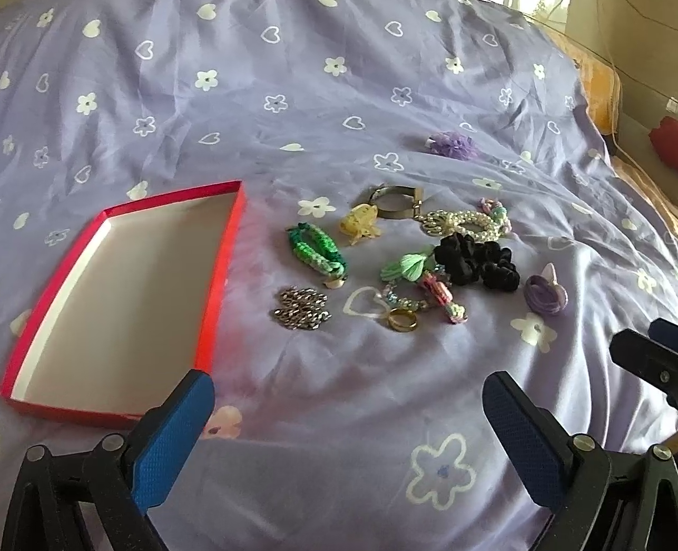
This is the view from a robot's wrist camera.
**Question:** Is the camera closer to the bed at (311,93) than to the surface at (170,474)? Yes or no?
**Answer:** no

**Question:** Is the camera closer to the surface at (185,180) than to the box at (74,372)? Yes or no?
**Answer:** no

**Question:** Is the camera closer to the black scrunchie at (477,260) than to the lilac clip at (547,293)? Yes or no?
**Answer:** no

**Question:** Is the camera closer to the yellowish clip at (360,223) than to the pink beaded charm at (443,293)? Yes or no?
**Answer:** no

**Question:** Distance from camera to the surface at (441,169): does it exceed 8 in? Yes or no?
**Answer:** yes

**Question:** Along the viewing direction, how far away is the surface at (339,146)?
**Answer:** Maybe 18.4 in.

